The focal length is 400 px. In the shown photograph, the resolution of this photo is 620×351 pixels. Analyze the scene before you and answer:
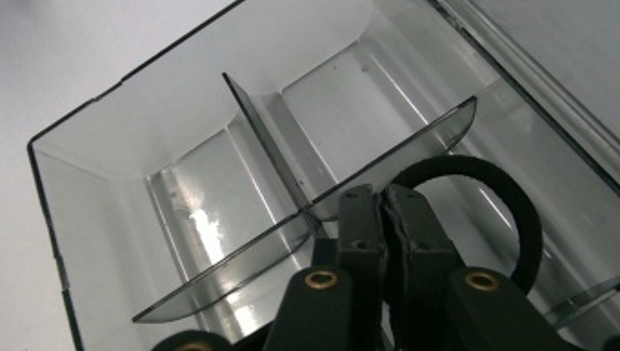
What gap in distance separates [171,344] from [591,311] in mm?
105

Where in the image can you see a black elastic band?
(510, 195)

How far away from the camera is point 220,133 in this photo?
6.34 inches

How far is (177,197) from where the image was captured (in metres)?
0.16

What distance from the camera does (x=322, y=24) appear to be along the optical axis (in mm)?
143

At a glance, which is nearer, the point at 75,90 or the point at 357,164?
the point at 357,164

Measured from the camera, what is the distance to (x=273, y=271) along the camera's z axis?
0.13 m

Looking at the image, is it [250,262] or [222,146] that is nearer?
[250,262]

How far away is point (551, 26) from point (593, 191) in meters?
0.06

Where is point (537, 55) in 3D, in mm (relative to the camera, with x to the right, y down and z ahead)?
(78, -41, 131)

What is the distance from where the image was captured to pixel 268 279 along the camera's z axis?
134mm

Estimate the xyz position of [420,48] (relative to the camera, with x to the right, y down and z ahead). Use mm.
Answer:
(41, -47, 144)

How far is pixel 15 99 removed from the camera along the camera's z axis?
214mm

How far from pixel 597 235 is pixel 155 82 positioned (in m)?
0.14

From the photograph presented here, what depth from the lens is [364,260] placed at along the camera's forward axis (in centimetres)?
7.2

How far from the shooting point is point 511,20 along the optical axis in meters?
0.14

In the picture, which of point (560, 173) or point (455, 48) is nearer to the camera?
point (560, 173)

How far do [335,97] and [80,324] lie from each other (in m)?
0.11
